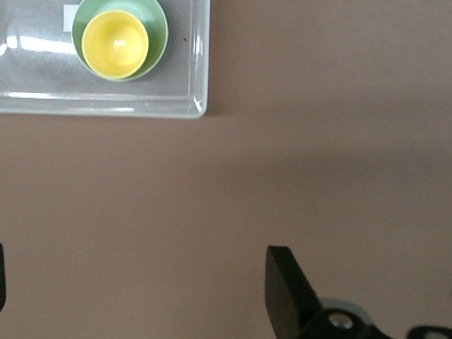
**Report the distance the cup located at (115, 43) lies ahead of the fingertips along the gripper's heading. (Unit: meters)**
0.372 m

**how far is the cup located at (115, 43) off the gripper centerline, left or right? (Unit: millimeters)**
left: 47 mm

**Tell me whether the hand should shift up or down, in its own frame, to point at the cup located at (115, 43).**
up

